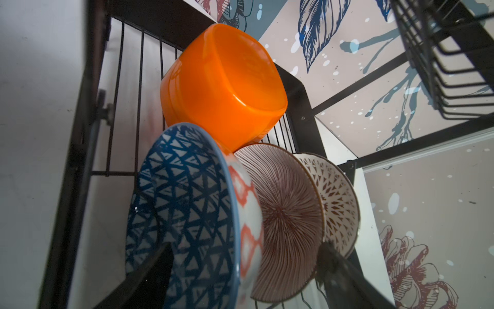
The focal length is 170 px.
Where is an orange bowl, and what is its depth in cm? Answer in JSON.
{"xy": [222, 90], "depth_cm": 13.3}
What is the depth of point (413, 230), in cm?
49.0
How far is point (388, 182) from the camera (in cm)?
58.8
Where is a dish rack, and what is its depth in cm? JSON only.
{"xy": [168, 20], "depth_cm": 18.9}
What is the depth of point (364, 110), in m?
0.50
